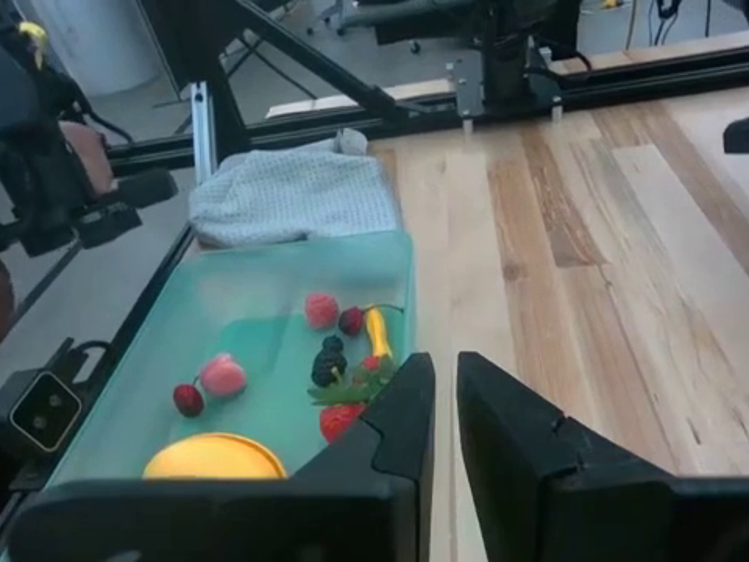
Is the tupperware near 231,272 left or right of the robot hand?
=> left
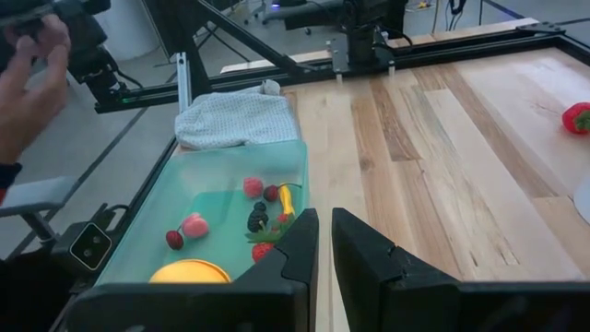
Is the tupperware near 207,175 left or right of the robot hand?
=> left
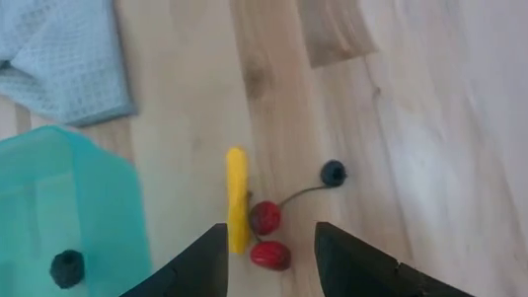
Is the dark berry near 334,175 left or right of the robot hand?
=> right
